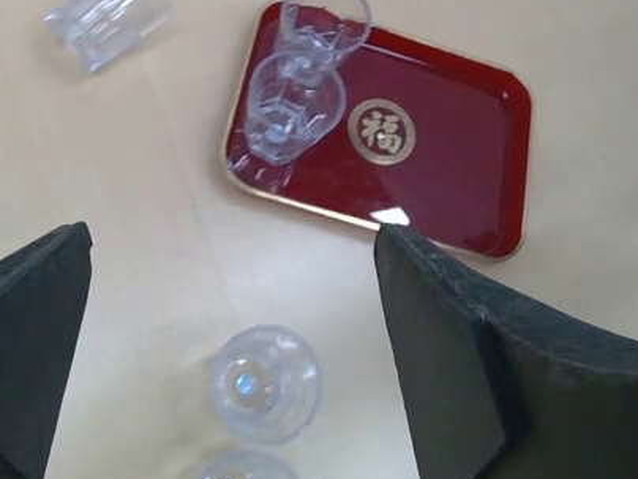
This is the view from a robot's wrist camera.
Q1. Tell me: which way should the gripper move sideways to avoid the red tray at (427, 155), left or right?
A1. left

Q2. What 3D move in camera directions (left/right, up/down, forward/back) takes the red tray at (427, 155) to the position of the gold emblem at (381, 128)?
A2. 3.7 cm to the left / 2.1 cm up / 0.1 cm back

